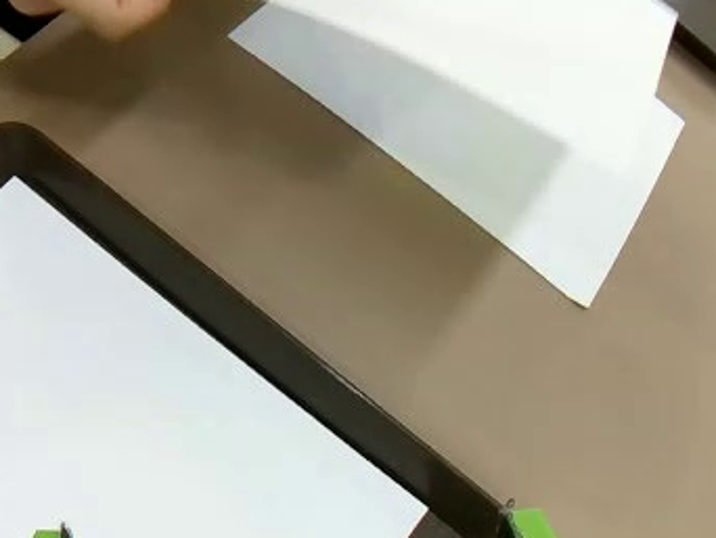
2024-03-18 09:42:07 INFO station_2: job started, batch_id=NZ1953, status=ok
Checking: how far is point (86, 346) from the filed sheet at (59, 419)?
About 42 mm

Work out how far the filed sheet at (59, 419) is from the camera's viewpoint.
About 359 mm

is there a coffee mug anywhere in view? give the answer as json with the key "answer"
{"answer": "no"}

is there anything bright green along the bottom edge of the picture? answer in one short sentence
yes, there are bright green bits at the bottom edge.

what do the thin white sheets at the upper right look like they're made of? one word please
paper

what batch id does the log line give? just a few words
batch id NZ1953

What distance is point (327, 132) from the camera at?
About 476 mm

